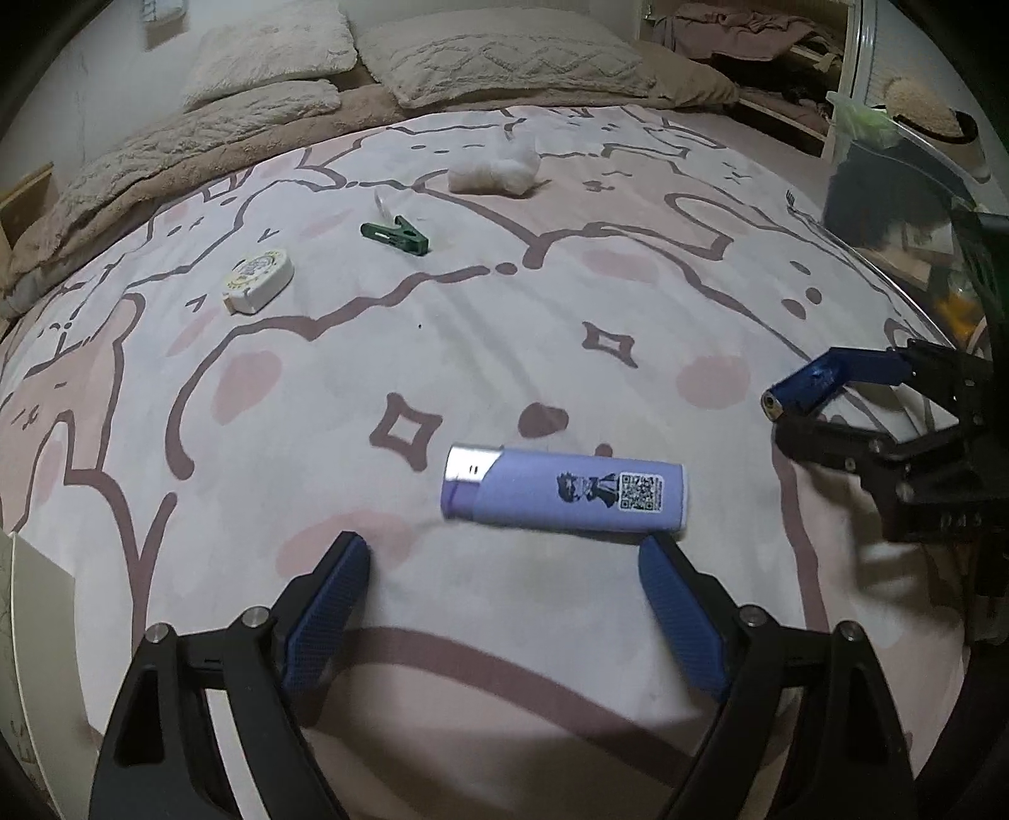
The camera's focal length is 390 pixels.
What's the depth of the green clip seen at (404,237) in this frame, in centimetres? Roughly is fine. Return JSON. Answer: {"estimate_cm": 22}
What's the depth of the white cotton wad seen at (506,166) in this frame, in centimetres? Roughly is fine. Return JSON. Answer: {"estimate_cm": 26}
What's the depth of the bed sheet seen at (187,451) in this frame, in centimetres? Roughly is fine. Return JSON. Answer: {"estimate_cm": 14}
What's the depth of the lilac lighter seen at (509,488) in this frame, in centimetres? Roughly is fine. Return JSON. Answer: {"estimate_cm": 12}
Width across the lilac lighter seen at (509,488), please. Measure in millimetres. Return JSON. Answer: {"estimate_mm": 23}
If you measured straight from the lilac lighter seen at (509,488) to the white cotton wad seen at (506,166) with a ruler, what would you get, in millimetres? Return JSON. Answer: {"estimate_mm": 277}
